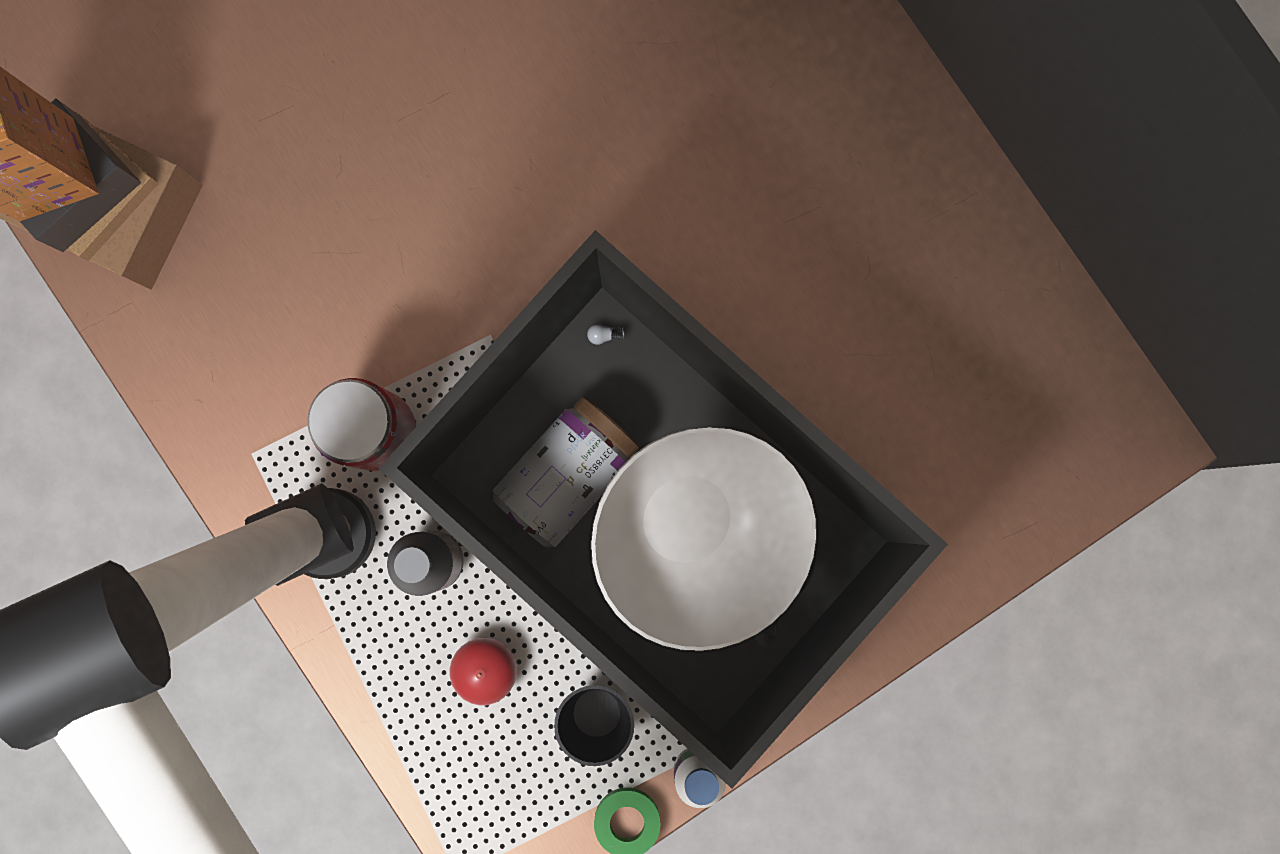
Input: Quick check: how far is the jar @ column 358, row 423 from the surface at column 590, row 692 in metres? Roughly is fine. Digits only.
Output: 0.3
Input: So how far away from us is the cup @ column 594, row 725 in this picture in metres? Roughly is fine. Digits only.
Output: 1.5
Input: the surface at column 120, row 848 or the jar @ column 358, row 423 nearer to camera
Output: jar @ column 358, row 423
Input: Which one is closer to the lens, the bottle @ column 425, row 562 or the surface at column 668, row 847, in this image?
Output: bottle @ column 425, row 562
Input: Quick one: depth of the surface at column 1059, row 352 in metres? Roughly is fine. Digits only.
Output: 1.5
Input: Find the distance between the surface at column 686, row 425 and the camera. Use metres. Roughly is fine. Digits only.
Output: 1.5
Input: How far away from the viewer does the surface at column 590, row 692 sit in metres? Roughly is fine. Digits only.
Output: 1.5
